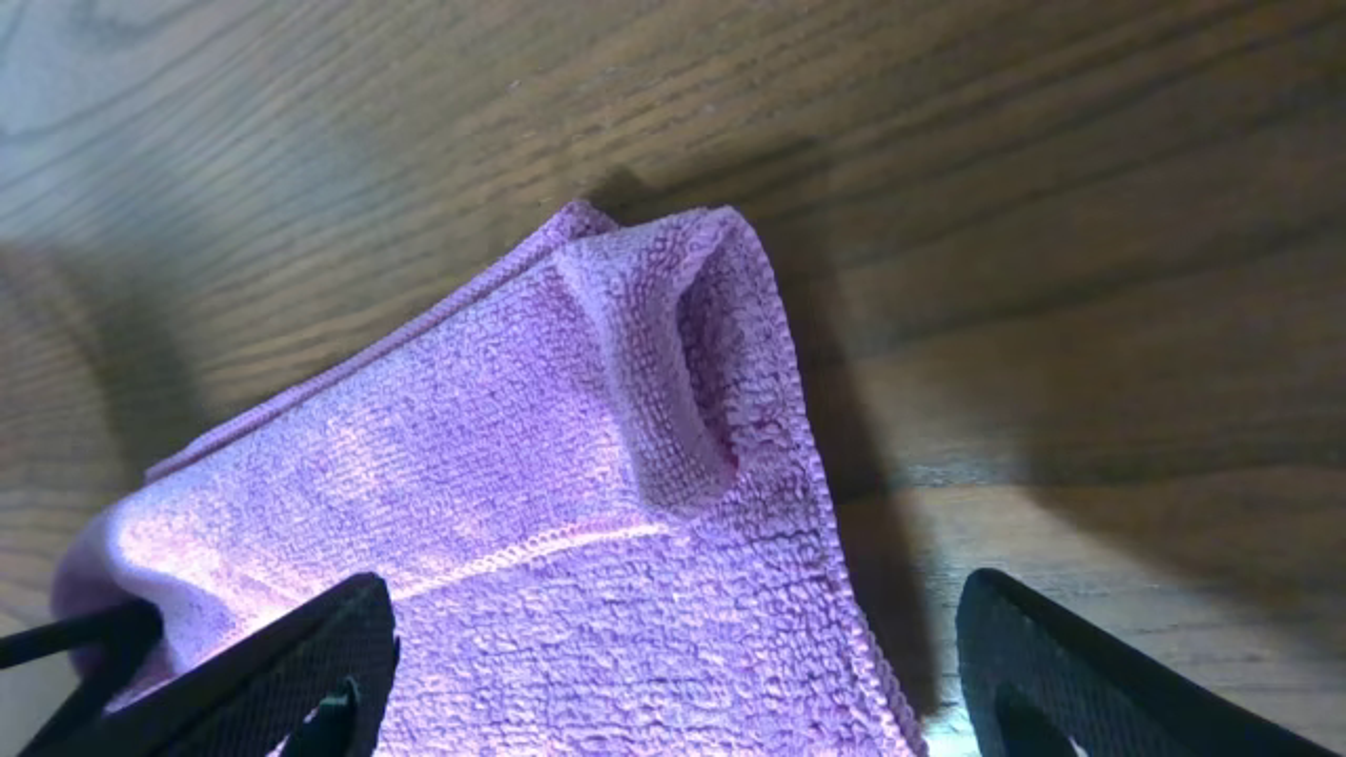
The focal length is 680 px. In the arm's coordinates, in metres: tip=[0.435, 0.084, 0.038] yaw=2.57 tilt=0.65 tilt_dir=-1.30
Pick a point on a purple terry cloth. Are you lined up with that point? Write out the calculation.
Purple terry cloth: pixel (543, 461)
Spot straight below the gripper: (765, 559)
Error right in the picture ≈ -0.047 m
Error up in the picture ≈ 0.016 m
Picture right, in the arm's axes = (cos(yaw), sin(yaw)) = (cos(2.57), sin(2.57)) = (-0.841, 0.541)
Picture up, in the arm's axes = (-sin(yaw), cos(yaw)) = (-0.541, -0.841)
Move = error right × picture right + error up × picture up = -0.047 × (-0.841, 0.541) + 0.016 × (-0.541, -0.841) = (0.031, -0.039) m
Goal = tip + move = (0.435, 0.084) + (0.031, -0.039) = (0.466, 0.045) m
Distance to move = √(0.031² + (-0.039)²) = 0.050 m
Lined up (within 0.02 m)? 0.050 ≥ 0.02, so no
